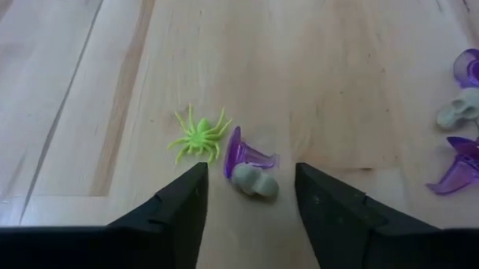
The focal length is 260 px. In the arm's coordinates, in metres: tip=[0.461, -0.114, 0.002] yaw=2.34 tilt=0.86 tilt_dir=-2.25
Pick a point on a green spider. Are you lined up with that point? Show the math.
Green spider: at (203, 138)
Going straight down, the gripper lands at: (252, 174)
Error right in the image ≈ -0.023 m
Error up in the image ≈ 0.021 m
Image right, in the arm's axes = (cos(yaw), sin(yaw)) = (cos(2.34), sin(2.34)) = (-0.696, 0.718)
Image up, in the arm's axes = (-sin(yaw), cos(yaw)) = (-0.718, -0.696)
Move = error right × image right + error up × image up = -0.023 × (-0.696, 0.718) + 0.021 × (-0.718, -0.696) = (0.001, -0.031) m
Goal = tip + move = (0.461, -0.114) + (0.001, -0.031) = (0.462, -0.145) m
Distance to move = √(0.001² + (-0.031)²) = 0.031 m
Lined up (within 0.02 m)? 0.031 ≥ 0.02, so no
